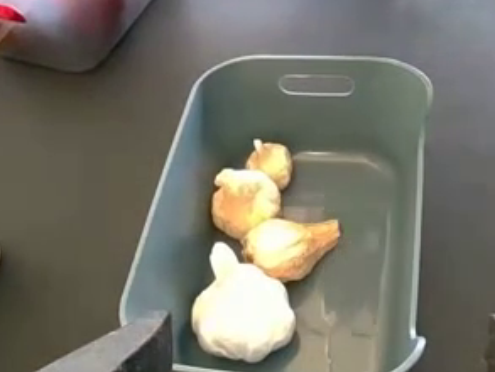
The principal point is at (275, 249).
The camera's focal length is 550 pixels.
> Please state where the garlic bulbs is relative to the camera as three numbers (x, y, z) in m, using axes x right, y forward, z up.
[-0.017, 0.300, -0.036]
